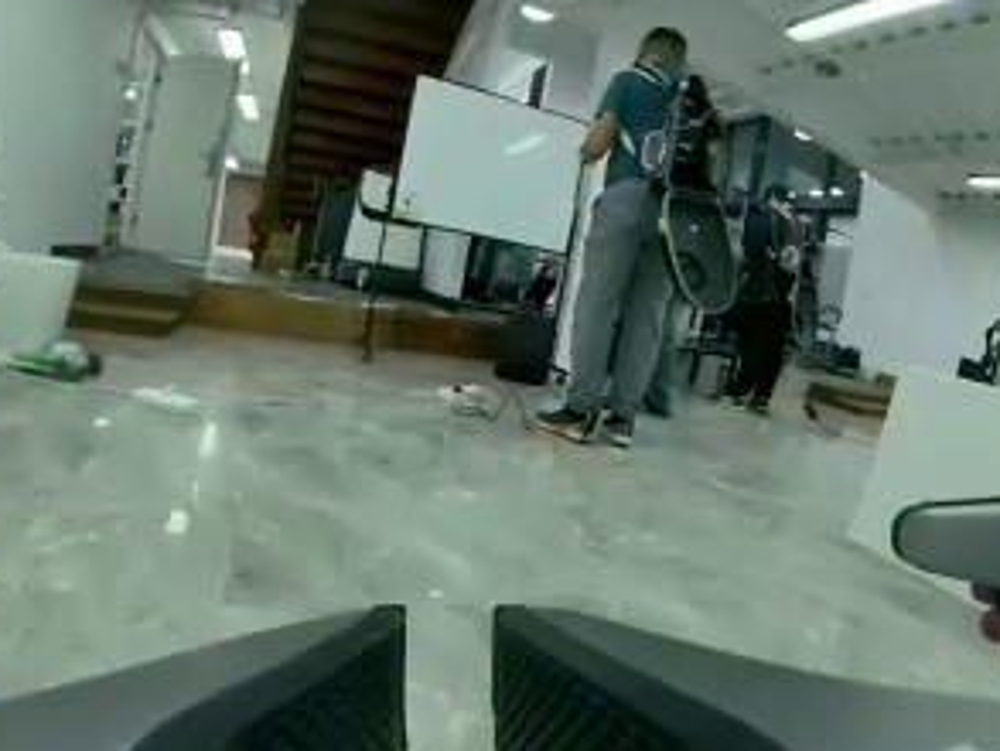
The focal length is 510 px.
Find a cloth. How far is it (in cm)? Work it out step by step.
Pixel: (622, 305)
Edge pixels: (610, 398), (640, 178)
Size in pixels = √((640 - 610)² + (398 - 178)²) = 222 px
Real size ≈ 85.7 cm
Distance = focal length · real size / size in pixels = 510 · 85.7 / 222 = 196.9 cm
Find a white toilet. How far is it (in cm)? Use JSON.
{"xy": [29, 305], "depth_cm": 154.5}
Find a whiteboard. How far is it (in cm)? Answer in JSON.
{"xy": [493, 165], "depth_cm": 294.8}
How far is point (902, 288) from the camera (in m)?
5.037
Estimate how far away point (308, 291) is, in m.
3.396
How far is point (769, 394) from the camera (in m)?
3.231
